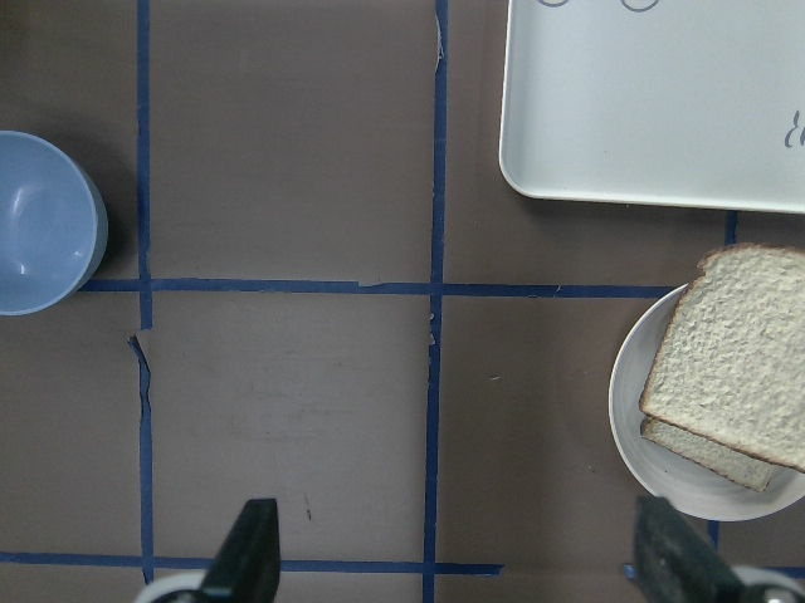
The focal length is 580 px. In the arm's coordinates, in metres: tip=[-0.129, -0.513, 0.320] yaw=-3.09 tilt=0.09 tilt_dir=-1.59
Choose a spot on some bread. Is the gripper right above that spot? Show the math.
Bread: pixel (725, 382)
Spot straight below the gripper: (422, 365)
Offset right in the image ≈ 0.226 m
Offset up in the image ≈ -0.013 m
Image right, in the arm's axes = (cos(yaw), sin(yaw)) = (cos(-3.09), sin(-3.09)) = (-0.999, -0.052)
Image up, in the arm's axes = (-sin(yaw), cos(yaw)) = (0.052, -0.999)
Move = offset right * image right + offset up * image up = 0.226 * (-0.999, -0.052) + (-0.013) * (0.052, -0.999) = (-0.226, 0.001) m
Goal = tip + move = (-0.129, -0.513) + (-0.226, 0.001) = (-0.355, -0.512) m
Length of the move = sqrt((-0.226)^2 + 0.001^2) = 0.226 m
Lined up (within 0.02 m)? 0.226 >= 0.02, so no
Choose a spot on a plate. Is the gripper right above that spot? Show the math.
Plate: pixel (699, 493)
Spot straight below the gripper: (422, 365)
Offset right in the image ≈ 0.225 m
Offset up in the image ≈ -0.110 m
Image right, in the arm's axes = (cos(yaw), sin(yaw)) = (cos(-3.09), sin(-3.09)) = (-0.999, -0.052)
Image up, in the arm's axes = (-sin(yaw), cos(yaw)) = (0.052, -0.999)
Move = offset right * image right + offset up * image up = 0.225 * (-0.999, -0.052) + (-0.110) * (0.052, -0.999) = (-0.230, 0.098) m
Goal = tip + move = (-0.129, -0.513) + (-0.230, 0.098) = (-0.359, -0.415) m
Length of the move = sqrt((-0.230)^2 + 0.098^2) = 0.250 m
Lined up (within 0.02 m)? 0.250 >= 0.02, so no
